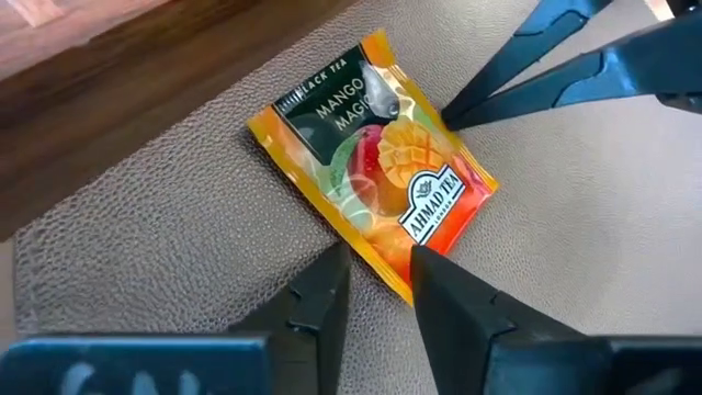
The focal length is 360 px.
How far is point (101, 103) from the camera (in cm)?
8.9
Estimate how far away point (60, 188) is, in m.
0.084
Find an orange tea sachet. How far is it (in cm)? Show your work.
Position in the image: (352, 133)
Endpoints: (313, 76), (446, 253)
Size in pixels = √((446 − 313)² + (253 − 76)²) = 221 px
Physical size ≈ 7.6 cm
Depth = focal length × physical size / size in pixels = 360 × 7.6 / 221 = 12.4 cm
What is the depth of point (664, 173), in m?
0.202
